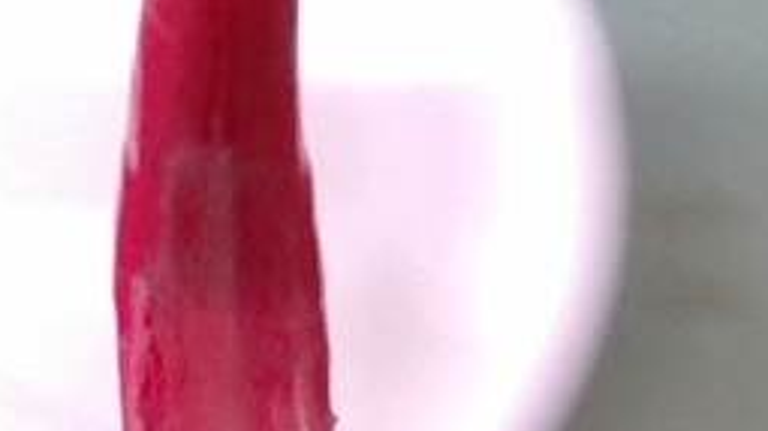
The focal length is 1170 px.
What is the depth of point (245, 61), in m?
0.107
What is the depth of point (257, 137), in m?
0.113
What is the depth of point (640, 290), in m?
0.264
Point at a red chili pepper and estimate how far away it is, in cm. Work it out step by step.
Location: (221, 287)
Endpoints: (124, 406), (326, 396)
Span in the image = √((326 - 124)² + (406 - 396)²) = 202 px
Real span ≈ 2.2 cm
Depth = focal length · real span / span in the image = 1170 · 2.2 / 202 = 12.7 cm
